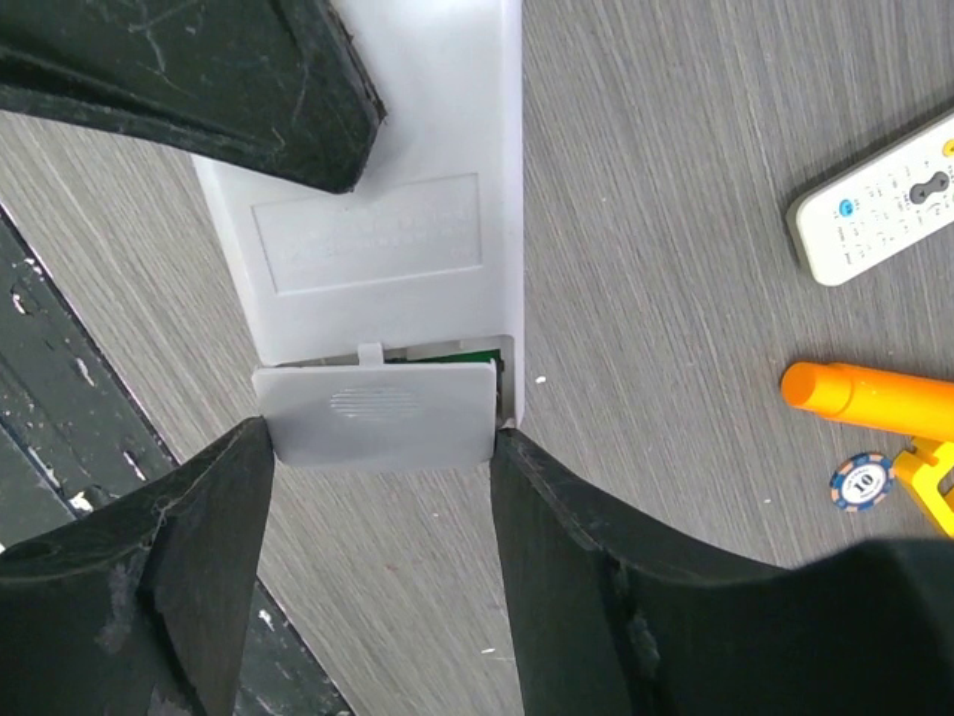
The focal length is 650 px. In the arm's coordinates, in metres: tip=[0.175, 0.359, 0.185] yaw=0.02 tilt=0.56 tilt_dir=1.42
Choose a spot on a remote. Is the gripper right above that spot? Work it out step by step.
Remote: pixel (948, 167)
Where the gripper would land: (379, 433)
Offset right in the picture ~ 0.281 m
Offset up in the picture ~ 0.055 m
Picture right, in the arm's axes = (cos(yaw), sin(yaw)) = (cos(0.02), sin(0.02)) = (1.000, 0.020)
Picture up, in the arm's axes = (-sin(yaw), cos(yaw)) = (-0.020, 1.000)
Move = offset right * picture right + offset up * picture up = 0.281 * (1.000, 0.020) + 0.055 * (-0.020, 1.000) = (0.280, 0.061) m
Goal = tip + move = (0.175, 0.359) + (0.280, 0.061) = (0.455, 0.420) m
Length of the move = sqrt(0.280**2 + 0.061**2) = 0.287 m
Lined up (within 0.02 m)? 0.287 >= 0.02, so no
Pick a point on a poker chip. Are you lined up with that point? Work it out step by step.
Poker chip: pixel (860, 484)
Where the gripper would land: (379, 433)
Offset right in the picture ~ 0.308 m
Offset up in the picture ~ -0.129 m
Picture right, in the arm's axes = (cos(yaw), sin(yaw)) = (cos(0.02), sin(0.02)) = (1.000, 0.020)
Picture up, in the arm's axes = (-sin(yaw), cos(yaw)) = (-0.020, 1.000)
Move = offset right * picture right + offset up * picture up = 0.308 * (1.000, 0.020) + (-0.129) * (-0.020, 1.000) = (0.311, -0.123) m
Goal = tip + move = (0.175, 0.359) + (0.311, -0.123) = (0.486, 0.236) m
Length of the move = sqrt(0.311**2 + (-0.123)**2) = 0.334 m
Lined up (within 0.02 m)? 0.334 >= 0.02, so no
